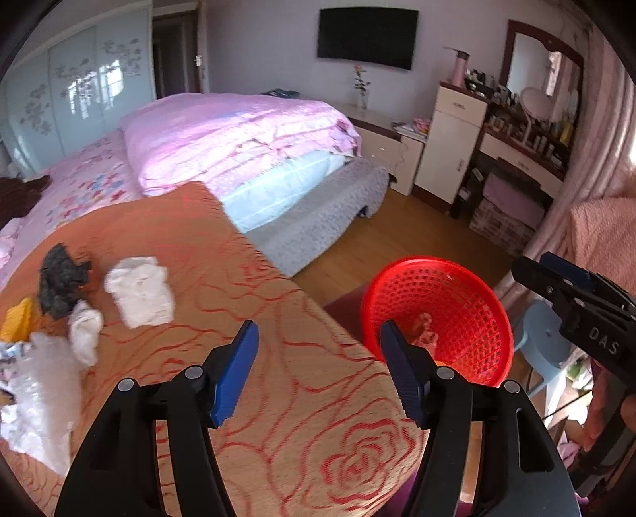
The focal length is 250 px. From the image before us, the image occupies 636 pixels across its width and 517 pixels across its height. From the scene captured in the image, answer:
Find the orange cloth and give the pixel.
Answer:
(246,278)

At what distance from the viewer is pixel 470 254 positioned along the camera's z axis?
1.145 meters

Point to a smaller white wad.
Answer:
[85,329]

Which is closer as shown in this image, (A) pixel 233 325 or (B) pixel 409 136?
(A) pixel 233 325

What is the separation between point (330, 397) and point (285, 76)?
9.225 feet

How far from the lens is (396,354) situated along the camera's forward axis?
0.094 metres

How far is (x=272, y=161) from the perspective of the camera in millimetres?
725

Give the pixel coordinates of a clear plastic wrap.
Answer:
(40,397)

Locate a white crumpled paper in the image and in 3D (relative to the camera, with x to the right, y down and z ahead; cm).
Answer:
(139, 291), at (-13.1, 1.9, 14.6)

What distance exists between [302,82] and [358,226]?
70.71 inches

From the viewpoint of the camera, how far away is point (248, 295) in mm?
201

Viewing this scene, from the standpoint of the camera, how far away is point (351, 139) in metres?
0.985

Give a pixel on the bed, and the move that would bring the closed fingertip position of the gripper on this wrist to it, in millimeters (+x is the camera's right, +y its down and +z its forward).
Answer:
[254, 131], offset (-191, -435, 512)

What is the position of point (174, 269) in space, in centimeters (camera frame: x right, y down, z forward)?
(-14.1, 0.4, 21.3)

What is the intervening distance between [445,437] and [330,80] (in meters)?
2.392

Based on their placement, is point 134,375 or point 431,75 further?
point 431,75

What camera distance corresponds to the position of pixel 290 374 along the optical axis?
0.159 metres

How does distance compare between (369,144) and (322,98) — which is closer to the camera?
(369,144)

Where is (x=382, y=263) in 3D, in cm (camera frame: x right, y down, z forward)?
(28.8, -0.6, 106.3)

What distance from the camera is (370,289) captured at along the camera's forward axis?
0.273m

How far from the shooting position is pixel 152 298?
5.92 inches

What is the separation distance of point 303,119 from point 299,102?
0.222m
